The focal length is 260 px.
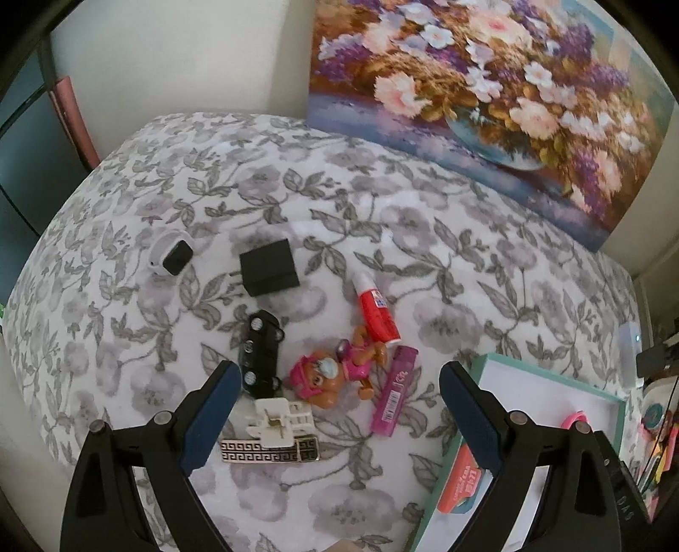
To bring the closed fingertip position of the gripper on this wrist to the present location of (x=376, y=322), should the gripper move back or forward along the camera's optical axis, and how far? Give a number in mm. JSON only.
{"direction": "forward", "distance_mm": 88}

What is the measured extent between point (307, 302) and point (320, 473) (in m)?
0.156

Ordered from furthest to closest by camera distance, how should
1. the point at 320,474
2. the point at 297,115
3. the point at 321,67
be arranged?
the point at 297,115 → the point at 321,67 → the point at 320,474

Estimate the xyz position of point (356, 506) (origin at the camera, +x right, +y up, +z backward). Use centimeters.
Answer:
(1.5, -18.0, -16.4)

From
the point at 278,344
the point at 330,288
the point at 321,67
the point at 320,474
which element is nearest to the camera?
the point at 320,474

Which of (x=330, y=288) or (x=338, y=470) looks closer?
(x=338, y=470)

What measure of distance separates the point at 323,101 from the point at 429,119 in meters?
0.174

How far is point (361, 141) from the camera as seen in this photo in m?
0.376

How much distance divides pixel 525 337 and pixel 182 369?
36.1 centimetres

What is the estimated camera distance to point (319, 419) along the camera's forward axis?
7.83 inches

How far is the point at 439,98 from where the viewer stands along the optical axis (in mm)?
278

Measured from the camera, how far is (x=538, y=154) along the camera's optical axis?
0.264 m

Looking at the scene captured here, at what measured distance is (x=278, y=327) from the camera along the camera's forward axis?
0.225 metres

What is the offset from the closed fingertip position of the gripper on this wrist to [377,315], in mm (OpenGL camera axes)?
(34, 14, -91)

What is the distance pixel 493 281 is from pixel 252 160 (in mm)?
373

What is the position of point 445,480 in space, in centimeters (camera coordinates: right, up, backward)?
(8.3, -14.7, -15.1)

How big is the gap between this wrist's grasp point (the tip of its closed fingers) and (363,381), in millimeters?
73

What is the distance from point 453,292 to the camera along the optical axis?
0.256 m

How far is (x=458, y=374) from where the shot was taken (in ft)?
0.315

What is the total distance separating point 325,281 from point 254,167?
0.220m

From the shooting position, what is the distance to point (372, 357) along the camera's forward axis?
0.205 metres

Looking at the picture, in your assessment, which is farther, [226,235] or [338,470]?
[226,235]

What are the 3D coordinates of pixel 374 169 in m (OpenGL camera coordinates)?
(0.052, 0.175, -0.342)

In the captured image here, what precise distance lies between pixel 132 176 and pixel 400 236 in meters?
0.489

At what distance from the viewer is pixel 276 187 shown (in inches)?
12.49

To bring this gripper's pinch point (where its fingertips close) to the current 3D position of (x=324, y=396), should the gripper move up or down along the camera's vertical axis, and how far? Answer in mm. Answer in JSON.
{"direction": "down", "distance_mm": 42}

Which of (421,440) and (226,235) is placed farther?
(226,235)
